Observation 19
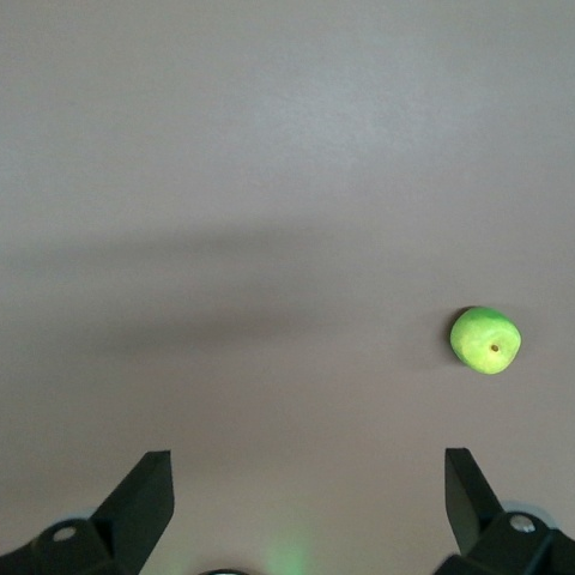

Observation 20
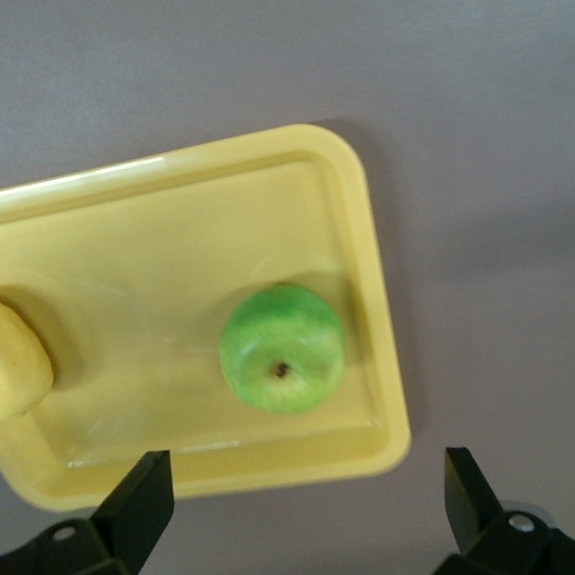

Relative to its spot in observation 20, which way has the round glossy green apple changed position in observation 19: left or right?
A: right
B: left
A
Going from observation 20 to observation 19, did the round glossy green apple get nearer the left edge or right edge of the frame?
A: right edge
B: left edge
A
